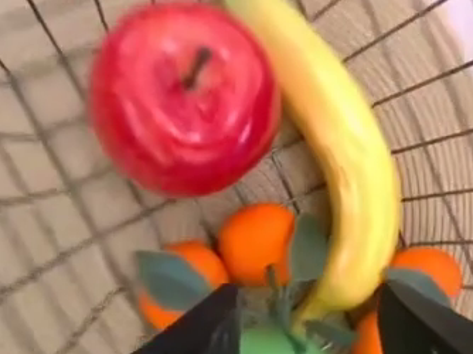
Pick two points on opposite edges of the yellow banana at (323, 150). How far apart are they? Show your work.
Real size ≈ 14.8 cm
Edge pixels: (290, 2), (359, 304)
Apparent size = √((359 − 290)² + (304 − 2)²) = 310 px
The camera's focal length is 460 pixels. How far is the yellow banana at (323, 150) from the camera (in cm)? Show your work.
Distance from the camera = focal length × real size ÷ apparent size = 460 × 14.8 ÷ 310 = 22.0 cm
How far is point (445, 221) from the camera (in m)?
0.28
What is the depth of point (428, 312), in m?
0.09
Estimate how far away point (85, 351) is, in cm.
22.9
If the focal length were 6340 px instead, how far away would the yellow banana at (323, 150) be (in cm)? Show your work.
Distance from the camera = focal length × real size ÷ apparent size = 6340 × 14.8 ÷ 310 = 302.7 cm
